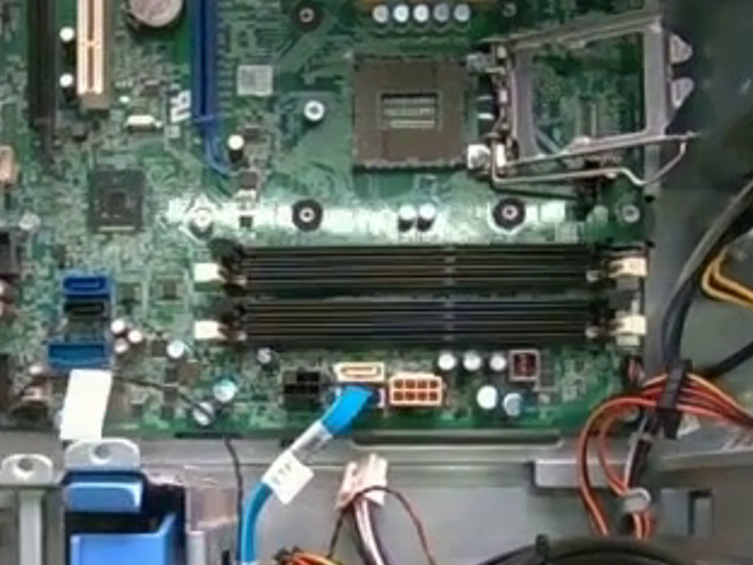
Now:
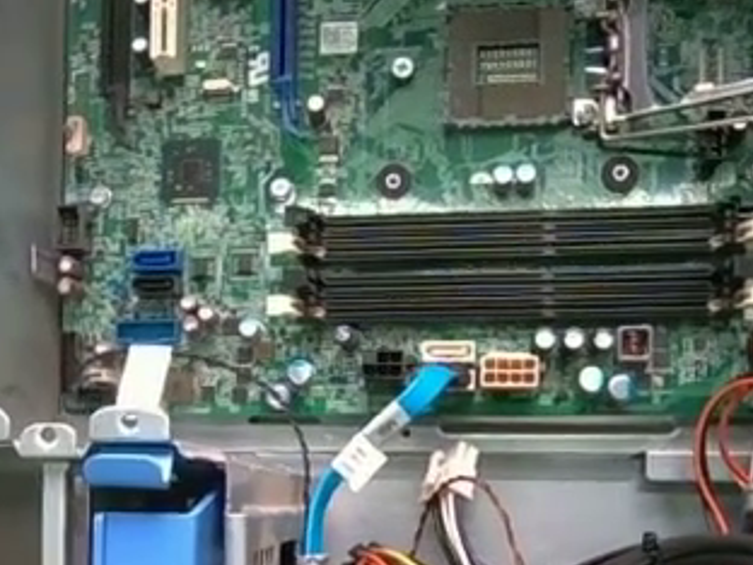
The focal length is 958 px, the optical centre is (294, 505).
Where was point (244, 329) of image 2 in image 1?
[172, 351]
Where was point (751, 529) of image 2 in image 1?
[627, 530]
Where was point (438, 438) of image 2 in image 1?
[351, 450]
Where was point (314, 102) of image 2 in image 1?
[235, 141]
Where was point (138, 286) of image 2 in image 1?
[69, 309]
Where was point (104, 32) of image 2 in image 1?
[31, 65]
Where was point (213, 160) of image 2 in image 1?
[138, 191]
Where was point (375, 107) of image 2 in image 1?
[289, 146]
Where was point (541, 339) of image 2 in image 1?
[443, 361]
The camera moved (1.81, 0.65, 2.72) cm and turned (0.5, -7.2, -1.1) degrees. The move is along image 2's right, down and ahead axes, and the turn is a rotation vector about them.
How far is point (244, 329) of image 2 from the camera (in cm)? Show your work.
Same point in image 1: (172, 351)
Lens distortion: small
Without the rotation = (172, 351) rotated by (-0.5, 7.2, 1.1) degrees = (296, 360)
Parallax in x = 296 - 244 = 52 px
Pixels from centre = 296 - 294 = 2 px
Depth = (focal length × move right - pixels from centre × move ahead) / parallax = (958 × 1.81 - 2 × 2.72) / 52 = (1733.98 - 5.44) / 52 = 1728.54 / 52 = 33.2 cm
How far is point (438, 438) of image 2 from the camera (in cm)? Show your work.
Same point in image 1: (351, 450)
Lens distortion: small
Without the rotation = (351, 450) rotated by (-0.5, 7.2, 1.1) degrees = (474, 460)
Parallax in x = 474 - 438 = 36 px
Pixels from centre = 474 - 294 = 180 px
Depth = (focal length × move right - pixels from centre × move ahead) / parallax = (958 × 1.81 - 180 × 2.72) / 36 = (1733.98 - 489.6) / 36 = 1244.38 / 36 = 34.6 cm
